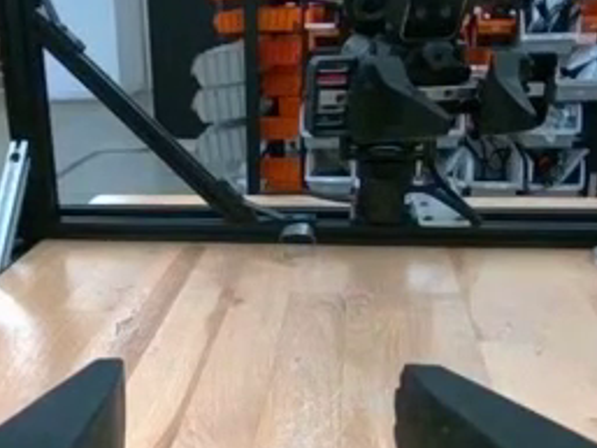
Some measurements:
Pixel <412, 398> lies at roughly 10.1 centimeters from the camera.
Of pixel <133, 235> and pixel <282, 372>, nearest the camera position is pixel <282, 372>.
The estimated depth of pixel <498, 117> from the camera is 55.1 centimeters.
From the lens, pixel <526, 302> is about 63.5 centimeters away.
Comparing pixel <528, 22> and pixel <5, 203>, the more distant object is pixel <528, 22>.
